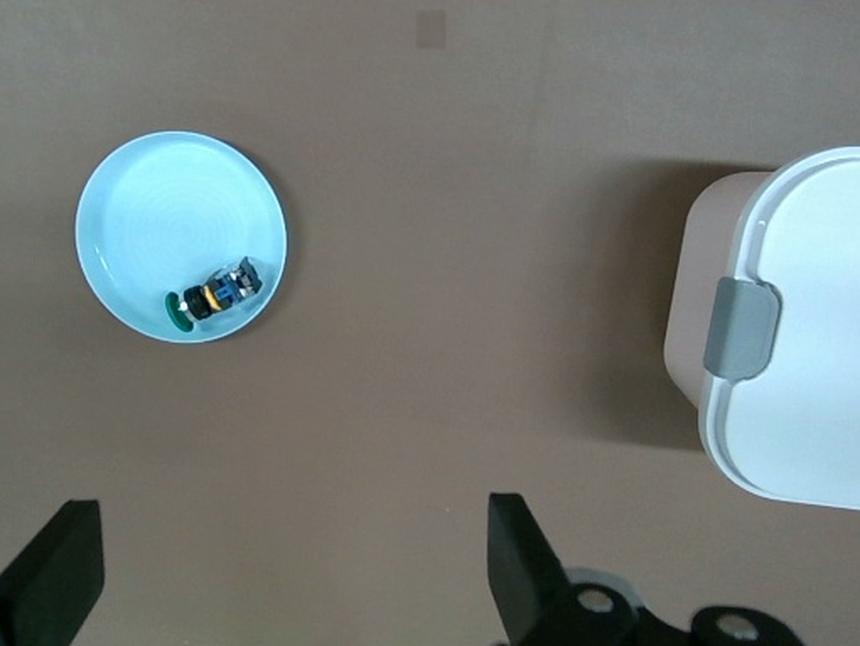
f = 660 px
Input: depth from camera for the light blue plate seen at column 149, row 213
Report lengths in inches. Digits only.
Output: 22.7
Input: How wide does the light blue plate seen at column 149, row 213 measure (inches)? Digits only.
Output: 7.3
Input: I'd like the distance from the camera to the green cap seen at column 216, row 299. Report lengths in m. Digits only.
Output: 0.550
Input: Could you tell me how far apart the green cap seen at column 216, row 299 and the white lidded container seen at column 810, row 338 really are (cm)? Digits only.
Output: 42.8
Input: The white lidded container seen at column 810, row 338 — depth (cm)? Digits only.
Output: 41.6
